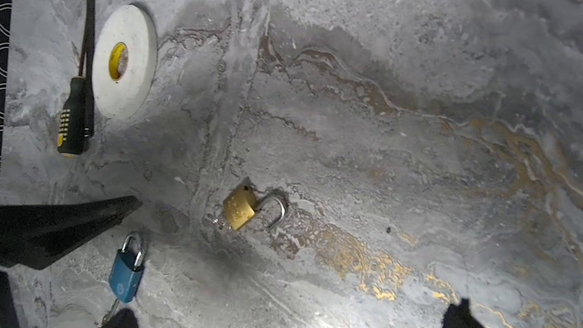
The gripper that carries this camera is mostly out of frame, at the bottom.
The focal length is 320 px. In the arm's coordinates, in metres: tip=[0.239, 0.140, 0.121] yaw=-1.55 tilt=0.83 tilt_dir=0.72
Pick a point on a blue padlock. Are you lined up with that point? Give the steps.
Blue padlock: at (127, 277)
Going straight down, the gripper lands at: (396, 260)
Error right in the picture ≈ -0.258 m
Error up in the picture ≈ -0.041 m
Picture right, in the arm's axes = (cos(yaw), sin(yaw)) = (cos(-1.55), sin(-1.55)) = (0.021, -1.000)
Picture up, in the arm's axes = (-sin(yaw), cos(yaw)) = (1.000, 0.021)
Move = error right × picture right + error up × picture up = -0.258 × (0.021, -1.000) + (-0.041) × (1.000, 0.021) = (-0.046, 0.257) m
Target = tip + move = (0.239, 0.140) + (-0.046, 0.257) = (0.193, 0.397) m
Length of the move = √((-0.046)² + 0.257²) = 0.261 m
Lined up (within 0.02 m)? 0.261 ≥ 0.02, so no
